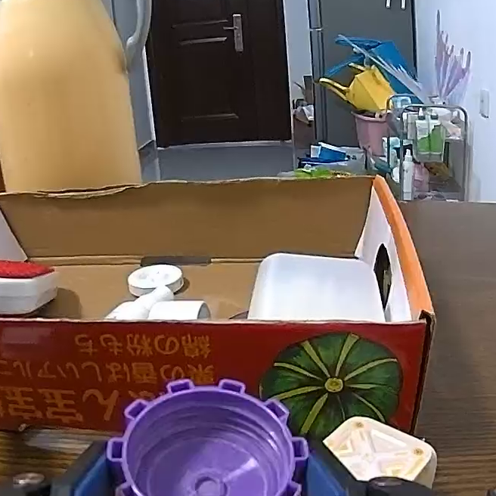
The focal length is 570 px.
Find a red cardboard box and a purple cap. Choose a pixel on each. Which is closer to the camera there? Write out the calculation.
Red cardboard box: at (70, 369), depth ≈ 24.5 cm
Purple cap: at (205, 464), depth ≈ 14.6 cm
Comparison: 14.6 < 24.5
Closer to the camera: purple cap
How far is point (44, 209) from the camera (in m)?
0.459
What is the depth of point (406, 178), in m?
1.908
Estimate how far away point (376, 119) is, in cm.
233.5
